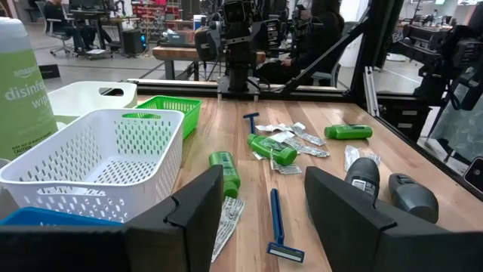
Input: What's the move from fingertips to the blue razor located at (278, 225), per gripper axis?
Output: 29 millimetres to the right, then 128 millimetres down, then 125 millimetres forward.
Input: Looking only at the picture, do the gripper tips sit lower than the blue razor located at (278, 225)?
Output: No.
